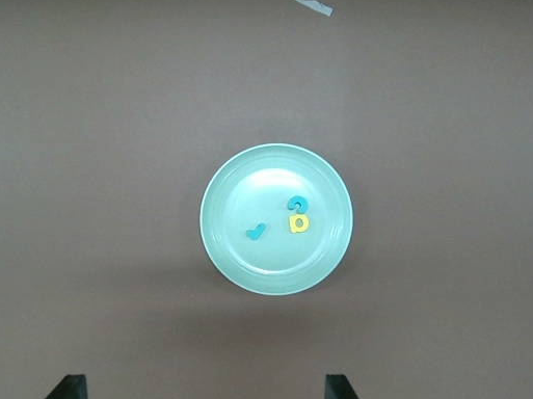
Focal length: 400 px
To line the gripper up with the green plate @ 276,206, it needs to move 3 in right.
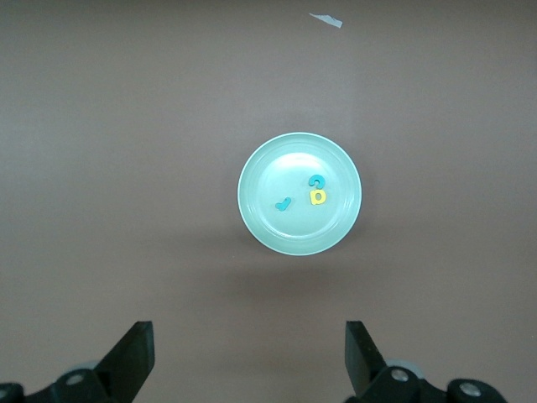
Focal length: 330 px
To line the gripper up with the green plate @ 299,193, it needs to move 2 in right.
